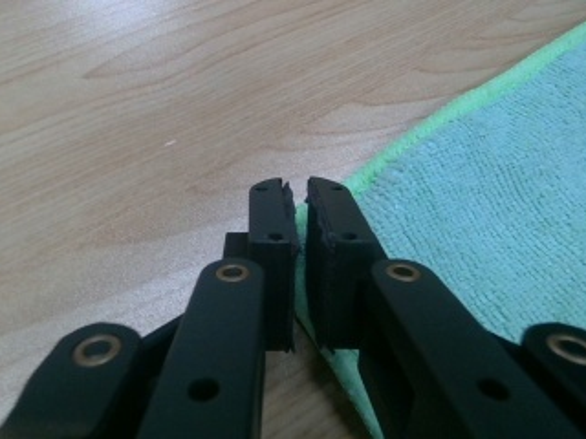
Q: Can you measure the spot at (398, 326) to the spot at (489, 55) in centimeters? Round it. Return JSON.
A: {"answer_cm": 13}
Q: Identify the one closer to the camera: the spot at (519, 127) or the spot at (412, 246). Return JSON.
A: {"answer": "spot at (412, 246)"}
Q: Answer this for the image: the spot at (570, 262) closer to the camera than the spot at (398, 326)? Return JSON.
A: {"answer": false}
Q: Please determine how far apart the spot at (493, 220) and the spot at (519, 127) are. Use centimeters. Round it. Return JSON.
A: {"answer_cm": 4}
